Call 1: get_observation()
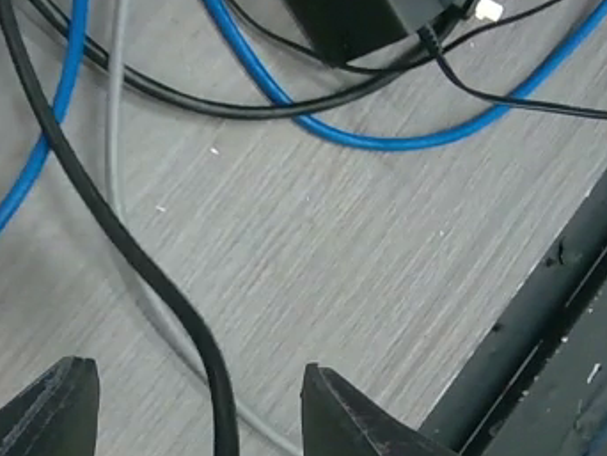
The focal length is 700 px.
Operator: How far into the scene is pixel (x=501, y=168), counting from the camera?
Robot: That's 37.7 cm.
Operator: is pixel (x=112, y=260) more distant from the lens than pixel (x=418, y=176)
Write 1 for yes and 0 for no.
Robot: 0
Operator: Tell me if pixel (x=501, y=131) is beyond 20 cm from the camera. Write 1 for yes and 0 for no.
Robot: 1
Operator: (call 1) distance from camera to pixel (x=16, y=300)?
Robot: Approximately 27.1 cm.
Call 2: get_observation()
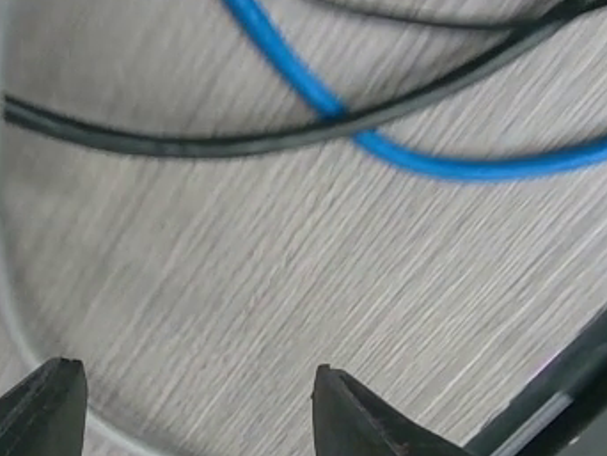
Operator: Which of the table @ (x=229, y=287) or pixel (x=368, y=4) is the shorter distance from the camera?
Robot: Pixel (x=368, y=4) is nearer the lens.
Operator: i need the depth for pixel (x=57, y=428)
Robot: Pixel (x=57, y=428) sits about 11.4 cm away.
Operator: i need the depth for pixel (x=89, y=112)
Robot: Its depth is about 17.2 cm.
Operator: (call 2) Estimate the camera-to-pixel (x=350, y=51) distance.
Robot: I'd say 18.4 cm.
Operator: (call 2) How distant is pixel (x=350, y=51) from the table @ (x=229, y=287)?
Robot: Best guess: 7.5 cm.
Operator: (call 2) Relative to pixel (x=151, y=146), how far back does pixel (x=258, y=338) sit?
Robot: Estimated 4.6 cm.
